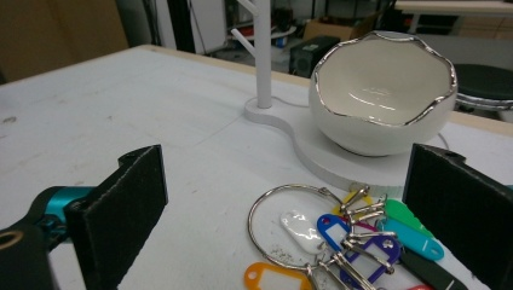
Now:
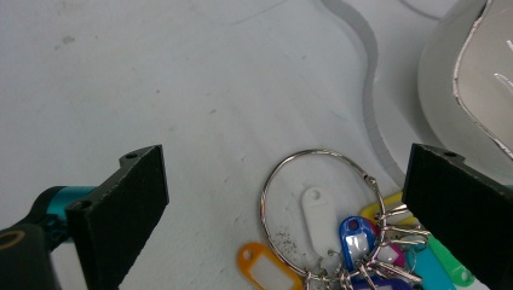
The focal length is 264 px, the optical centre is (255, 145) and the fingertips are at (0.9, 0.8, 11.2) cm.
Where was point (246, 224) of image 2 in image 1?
[243, 253]
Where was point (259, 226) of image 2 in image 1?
[255, 251]
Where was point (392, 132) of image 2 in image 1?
[322, 159]
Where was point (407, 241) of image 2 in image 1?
[370, 214]
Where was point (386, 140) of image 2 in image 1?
[324, 166]
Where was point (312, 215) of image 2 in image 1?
[294, 229]
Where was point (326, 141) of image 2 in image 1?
[283, 183]
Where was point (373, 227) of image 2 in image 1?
[342, 218]
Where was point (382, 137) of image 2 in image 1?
[320, 165]
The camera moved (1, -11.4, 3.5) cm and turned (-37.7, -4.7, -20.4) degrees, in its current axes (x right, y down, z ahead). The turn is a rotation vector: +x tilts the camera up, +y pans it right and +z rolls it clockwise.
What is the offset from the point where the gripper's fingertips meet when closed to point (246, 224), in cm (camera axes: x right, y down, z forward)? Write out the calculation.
In image 1: (243, 253)
Lens distortion: small
Without the rotation = (243, 253) rotated by (37.7, 4.7, 20.4) degrees = (261, 69)
Disparity in y = 69 − 224 = -155 px
Pixels from centre = 69 − 145 = -76 px
Depth = (focal length × move down − pixels from centre × move ahead) ÷ disparity = (264 × (-11.4) − (-76) × 3.5) ÷ (-155) = (-3009.6 − (-266)) ÷ (-155) = -2743.6 ÷ (-155) = 17.7 cm
Right of the camera = (x − centre x) × depth ÷ focal length = (246 − 255) × 17.7 ÷ 264 = -0.6 cm
Down from the camera = (y − centre y) × depth ÷ focal length = (224 − 145) × 17.7 ÷ 264 = 5.3 cm
From the fingertips = (right, down, depth) − fingertips = (-0.6, 5.3, 17.7) − (0.9, 0.8, 11.2) = (-1.5, 4.5, 6.5) cm
Would the fingertips close on that exact spot? no
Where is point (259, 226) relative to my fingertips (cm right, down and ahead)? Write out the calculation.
In image 1: (255, 251)
Lens distortion: small
Without the rotation = (255, 251) rotated by (37.7, 4.7, 20.4) degrees = (272, 71)
Disparity in y = 71 − 226 = -155 px
Pixels from centre = 71 − 145 = -74 px
Depth = (focal length × move down − pixels from centre × move ahead) ÷ disparity = (264 × (-11.4) − (-74) × 3.5) ÷ (-155) = (-3009.6 − (-259)) ÷ (-155) = -2750.6 ÷ (-155) = 17.7 cm
Right of the camera = (x − centre x) × depth ÷ focal length = (259 − 255) × 17.7 ÷ 264 = 0.3 cm
Down from the camera = (y − centre y) × depth ÷ focal length = (226 − 145) × 17.7 ÷ 264 = 5.4 cm
From the fingertips = (right, down, depth) − fingertips = (0.3, 5.4, 17.7) − (0.9, 0.8, 11.2) = (-0.6, 4.6, 6.5) cm
Would the fingertips close on that exact spot? no
